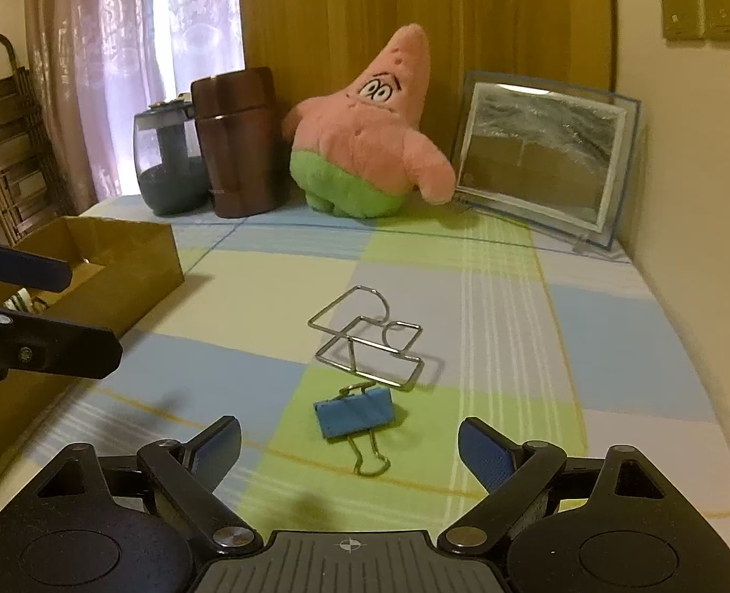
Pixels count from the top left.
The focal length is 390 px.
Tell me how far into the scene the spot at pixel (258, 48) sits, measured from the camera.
About 469 millimeters.
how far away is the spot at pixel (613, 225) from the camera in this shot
About 353 millimeters.
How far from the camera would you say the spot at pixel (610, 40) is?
About 358 millimeters.
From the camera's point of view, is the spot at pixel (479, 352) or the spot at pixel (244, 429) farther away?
The spot at pixel (479, 352).
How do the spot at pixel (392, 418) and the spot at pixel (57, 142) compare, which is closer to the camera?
The spot at pixel (392, 418).
